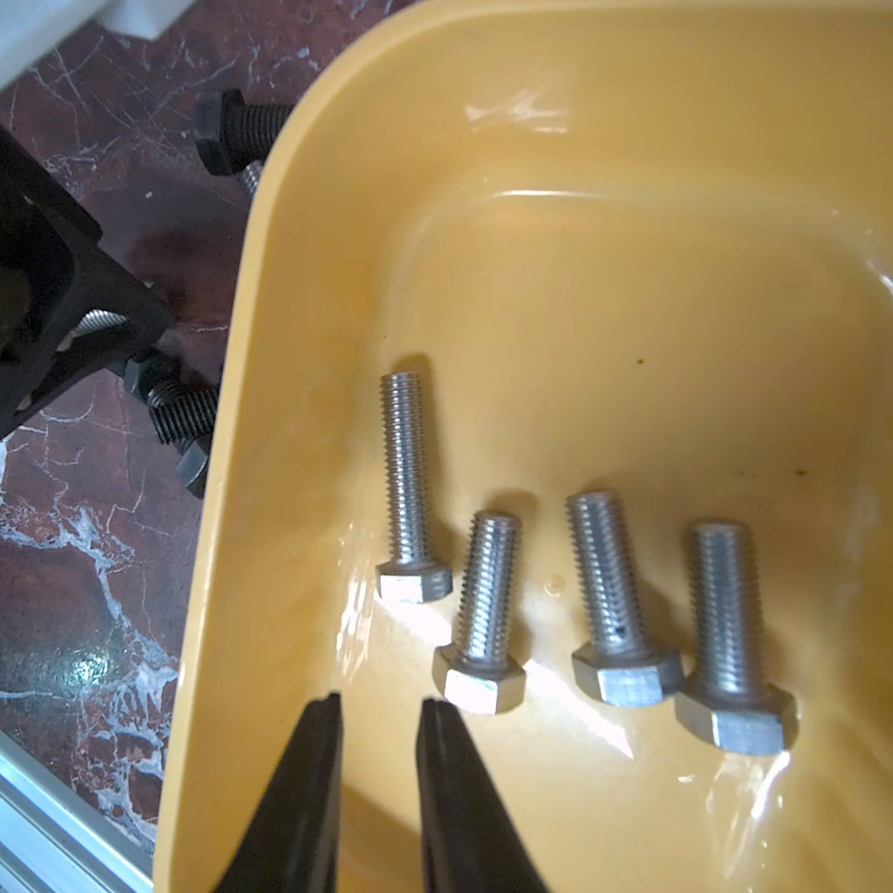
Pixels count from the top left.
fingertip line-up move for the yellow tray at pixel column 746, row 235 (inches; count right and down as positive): (+3.8, -2.5)
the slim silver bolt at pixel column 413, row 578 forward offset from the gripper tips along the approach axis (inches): 2.3
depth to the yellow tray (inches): 5.6
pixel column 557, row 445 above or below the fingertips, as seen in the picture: above
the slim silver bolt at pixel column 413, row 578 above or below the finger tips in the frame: above
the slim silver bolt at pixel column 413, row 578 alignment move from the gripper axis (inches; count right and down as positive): (+0.4, +0.9)
